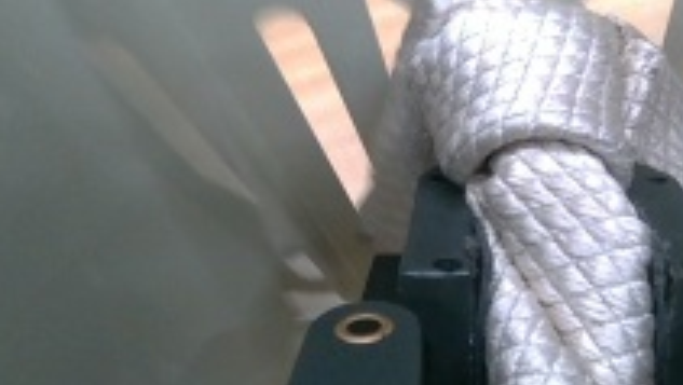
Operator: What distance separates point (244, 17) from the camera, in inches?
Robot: I'd say 3.8 inches.
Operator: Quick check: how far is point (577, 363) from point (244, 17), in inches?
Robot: I get 2.4 inches.
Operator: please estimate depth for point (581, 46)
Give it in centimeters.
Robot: About 8.7 centimeters.
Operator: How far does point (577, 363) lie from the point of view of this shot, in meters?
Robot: I'd say 0.072 meters.
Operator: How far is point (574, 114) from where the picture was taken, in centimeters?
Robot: That's 8.4 centimeters.
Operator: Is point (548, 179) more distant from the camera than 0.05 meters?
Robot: Yep
